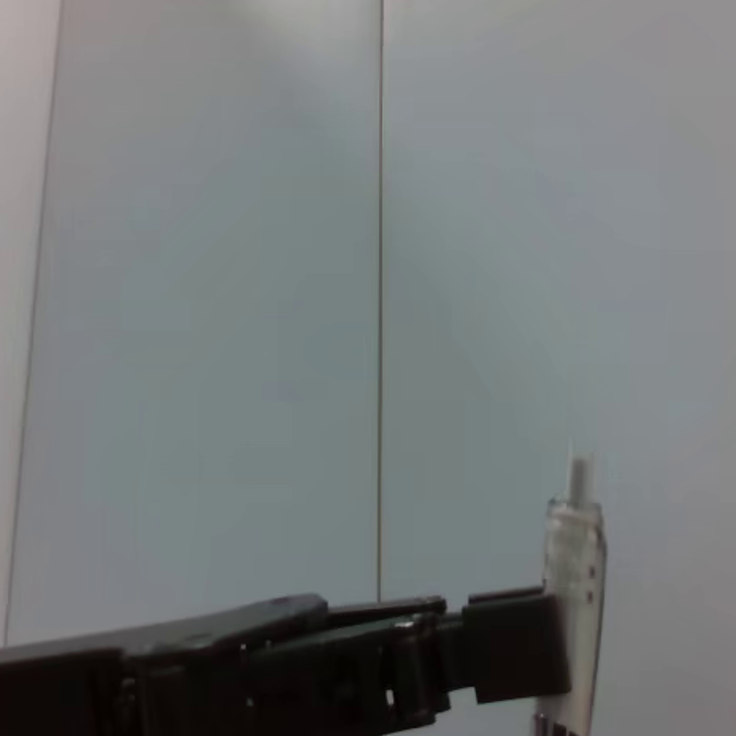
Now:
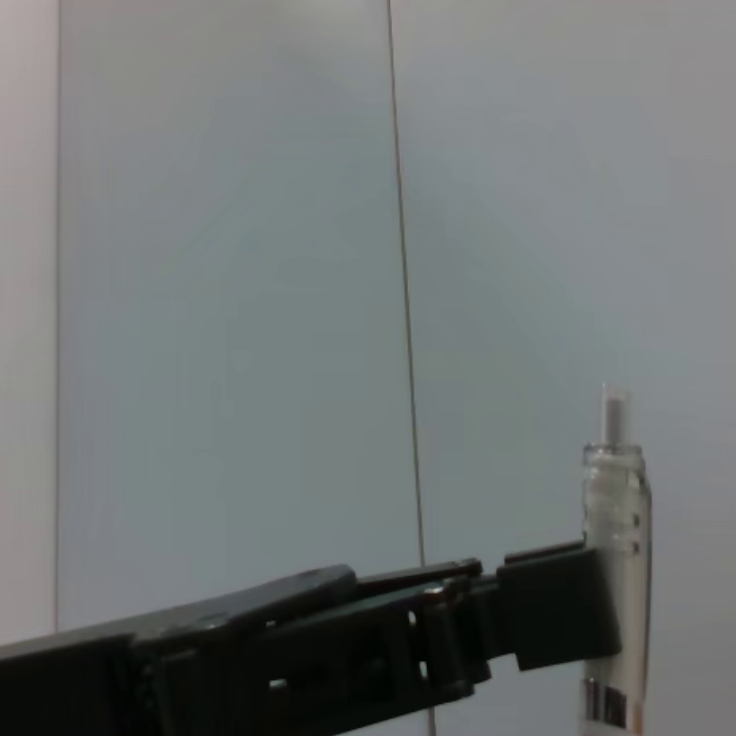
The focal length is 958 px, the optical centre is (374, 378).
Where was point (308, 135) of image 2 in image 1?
[297, 179]
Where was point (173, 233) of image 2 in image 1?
[156, 263]
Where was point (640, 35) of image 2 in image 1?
[620, 114]
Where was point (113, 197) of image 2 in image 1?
[98, 222]
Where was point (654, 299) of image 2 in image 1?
[618, 363]
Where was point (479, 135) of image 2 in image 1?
[462, 194]
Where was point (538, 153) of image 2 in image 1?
[517, 215]
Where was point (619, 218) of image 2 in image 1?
[590, 283]
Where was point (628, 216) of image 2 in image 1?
[599, 283]
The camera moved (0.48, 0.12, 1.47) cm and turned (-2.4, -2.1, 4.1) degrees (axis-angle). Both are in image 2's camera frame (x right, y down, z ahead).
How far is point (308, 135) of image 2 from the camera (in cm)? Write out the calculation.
In image 1: (297, 179)
Lens distortion: small
Corrected for the turn = (297, 179) rotated by (2.4, 2.1, -4.1) degrees = (316, 142)
Shift in x = 316 - 308 = 8 px, too small to triangulate
Estimated depth ~ 65.0 cm
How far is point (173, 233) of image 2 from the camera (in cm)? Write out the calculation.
In image 1: (156, 263)
Lens distortion: small
Corrected for the turn = (156, 263) rotated by (2.4, 2.1, -4.1) degrees = (182, 238)
Shift in x = 182 - 173 = 9 px, too small to triangulate
Estimated depth ~ 74.1 cm
